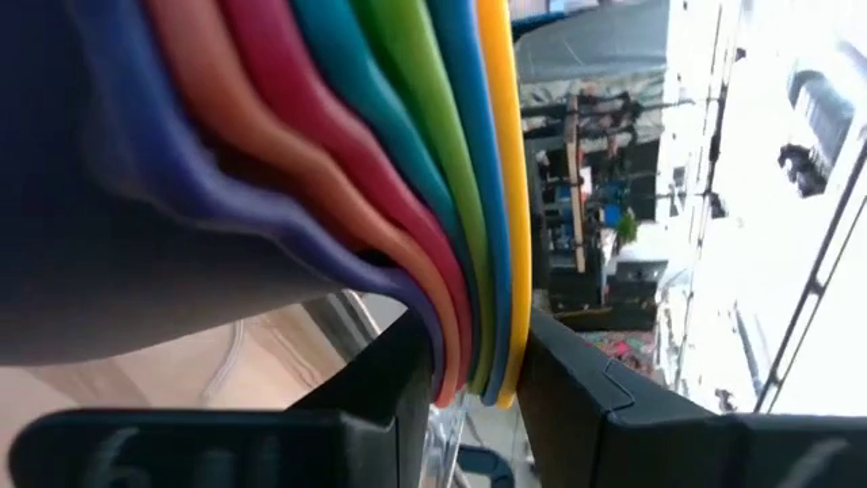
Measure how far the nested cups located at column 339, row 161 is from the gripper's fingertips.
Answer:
6.3 centimetres.
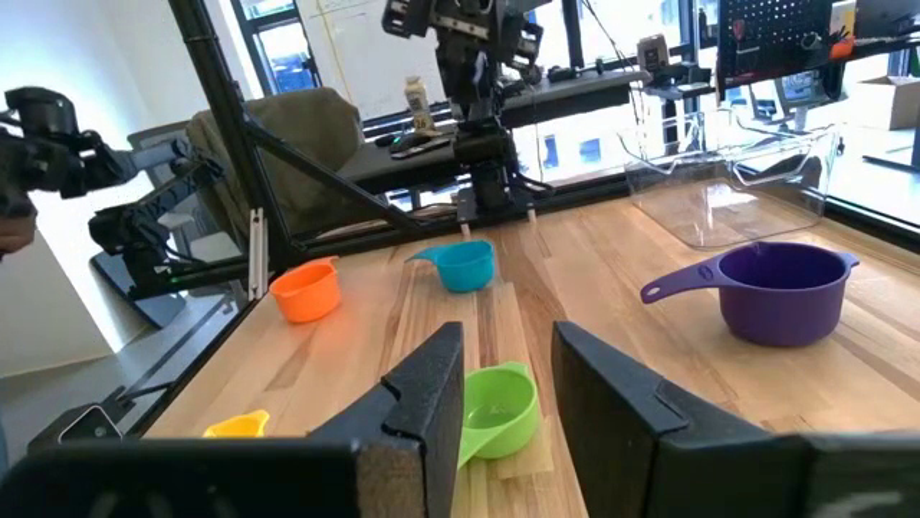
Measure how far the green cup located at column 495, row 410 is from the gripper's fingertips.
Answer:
25.4 centimetres.
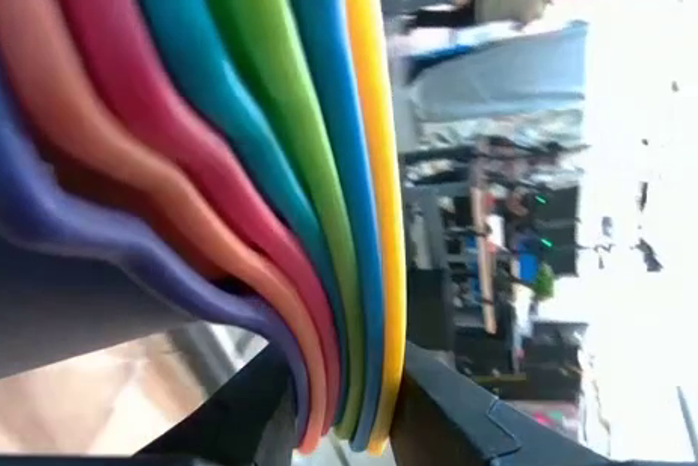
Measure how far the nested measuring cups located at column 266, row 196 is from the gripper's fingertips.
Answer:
5.4 centimetres.
